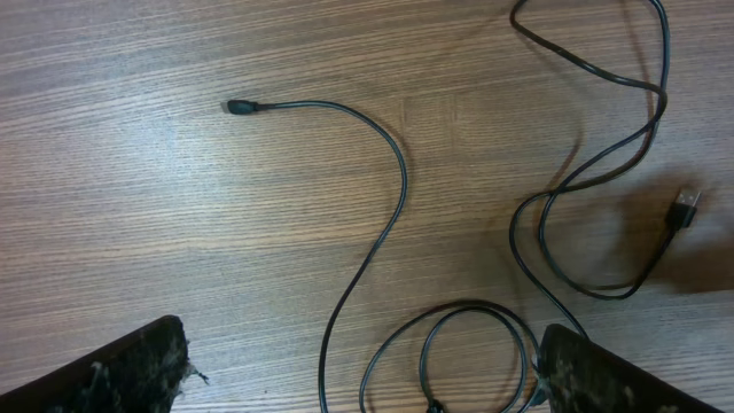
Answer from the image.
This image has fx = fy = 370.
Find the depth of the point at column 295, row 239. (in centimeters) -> 27.6 cm
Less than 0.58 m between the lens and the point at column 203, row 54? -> Yep
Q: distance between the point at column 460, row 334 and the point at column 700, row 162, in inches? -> 8.8 in
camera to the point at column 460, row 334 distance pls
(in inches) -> 11.6 in
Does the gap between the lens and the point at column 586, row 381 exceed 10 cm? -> Nope
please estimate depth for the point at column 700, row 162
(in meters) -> 0.279 m
